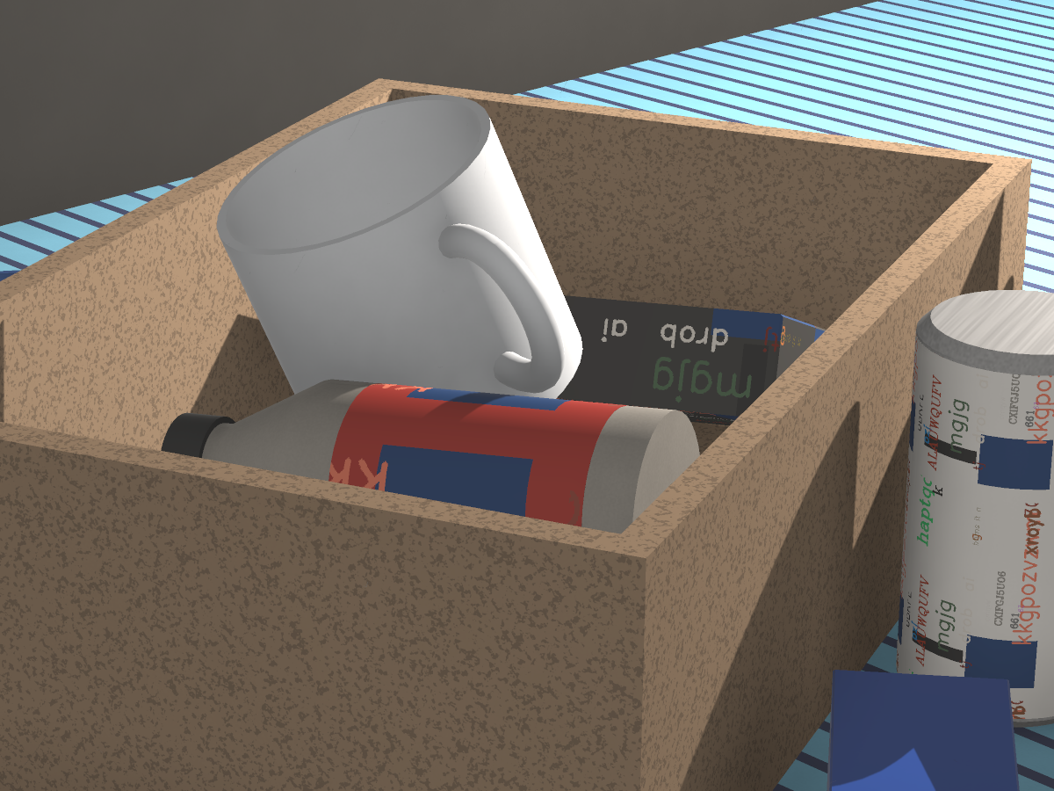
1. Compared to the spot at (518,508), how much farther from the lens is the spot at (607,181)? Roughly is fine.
~29 centimetres.
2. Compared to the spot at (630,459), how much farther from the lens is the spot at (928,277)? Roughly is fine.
~13 centimetres.
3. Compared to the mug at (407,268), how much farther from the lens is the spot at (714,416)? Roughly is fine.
~14 centimetres.
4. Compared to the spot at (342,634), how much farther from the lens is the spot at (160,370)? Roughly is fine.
~23 centimetres.
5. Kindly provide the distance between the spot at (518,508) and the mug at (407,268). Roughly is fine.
~9 centimetres.
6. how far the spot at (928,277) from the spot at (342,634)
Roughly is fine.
~27 centimetres.
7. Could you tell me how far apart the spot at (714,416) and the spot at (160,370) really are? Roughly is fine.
~19 centimetres.
